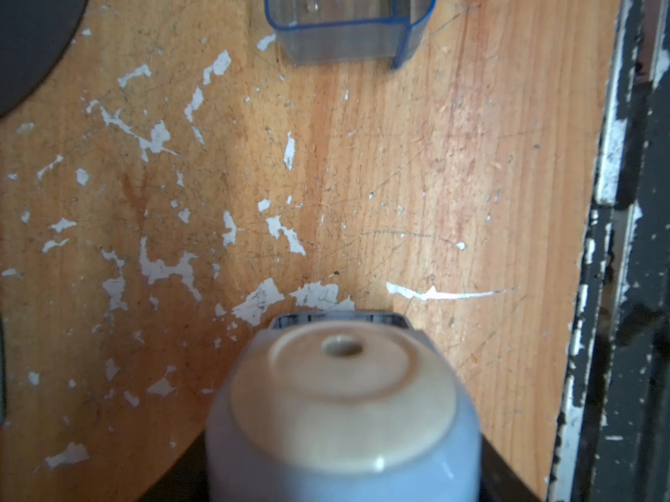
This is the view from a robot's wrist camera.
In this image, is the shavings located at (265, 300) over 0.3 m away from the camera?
no
